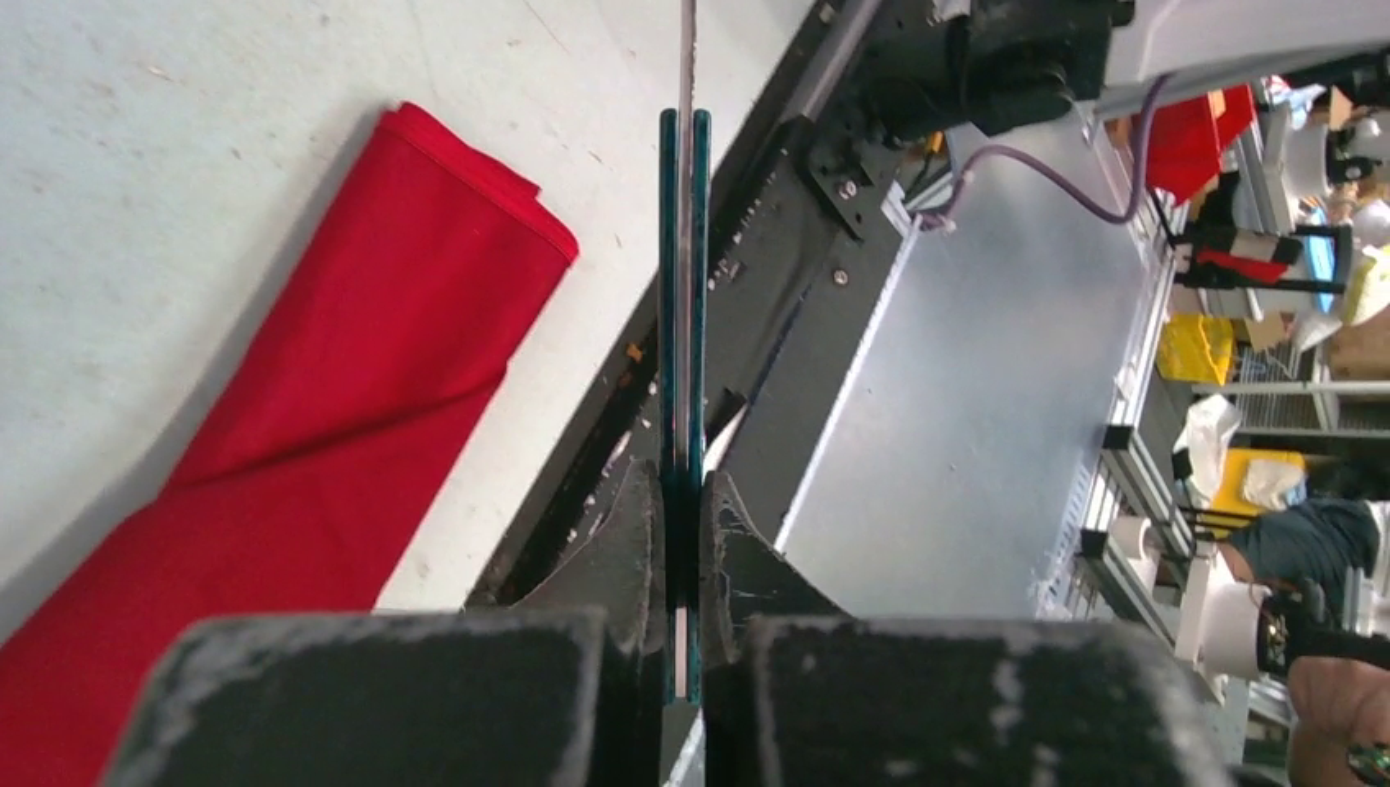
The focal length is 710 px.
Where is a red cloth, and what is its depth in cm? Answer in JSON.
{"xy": [277, 525], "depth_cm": 22.3}
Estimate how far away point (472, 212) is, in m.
0.272
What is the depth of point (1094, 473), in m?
0.714
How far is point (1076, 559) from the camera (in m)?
0.685
